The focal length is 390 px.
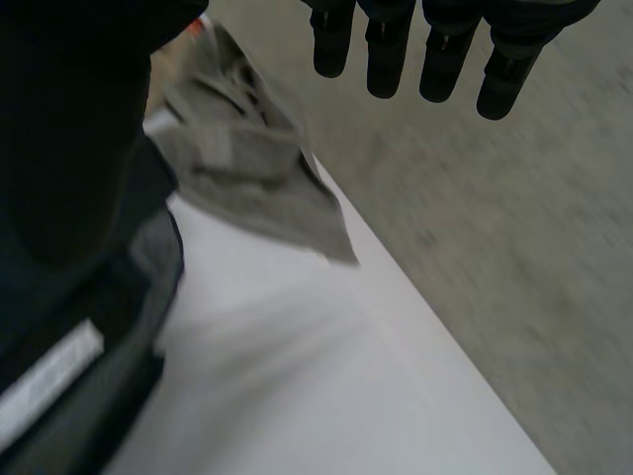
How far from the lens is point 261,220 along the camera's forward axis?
1.717 feet

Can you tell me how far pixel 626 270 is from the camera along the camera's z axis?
0.508m

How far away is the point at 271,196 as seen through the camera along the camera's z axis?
0.543m

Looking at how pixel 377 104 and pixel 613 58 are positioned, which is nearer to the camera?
pixel 613 58

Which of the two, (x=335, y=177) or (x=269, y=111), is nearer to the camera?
(x=269, y=111)

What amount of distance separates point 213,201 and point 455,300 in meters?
0.426

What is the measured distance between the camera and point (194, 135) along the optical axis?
484mm

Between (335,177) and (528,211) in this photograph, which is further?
(335,177)

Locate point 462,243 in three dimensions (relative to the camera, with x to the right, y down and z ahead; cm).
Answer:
(24.2, 1.6, 63.1)

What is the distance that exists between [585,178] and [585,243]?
0.292 feet

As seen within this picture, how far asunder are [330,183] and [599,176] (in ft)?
1.306

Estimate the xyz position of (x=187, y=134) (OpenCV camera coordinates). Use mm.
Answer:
(-156, -124, 482)

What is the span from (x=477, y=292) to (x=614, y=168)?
0.254 m

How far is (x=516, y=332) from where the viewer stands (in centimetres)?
60.1

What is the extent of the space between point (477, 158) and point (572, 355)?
1.048ft

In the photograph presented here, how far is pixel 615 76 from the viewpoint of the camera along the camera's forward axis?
0.488 metres

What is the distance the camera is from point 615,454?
54.7 cm

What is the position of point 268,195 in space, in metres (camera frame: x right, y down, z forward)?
(-0.061, -0.053, 0.538)

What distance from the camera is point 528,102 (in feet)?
1.794

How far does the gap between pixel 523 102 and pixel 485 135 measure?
0.066m

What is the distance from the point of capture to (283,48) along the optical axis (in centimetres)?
79.0
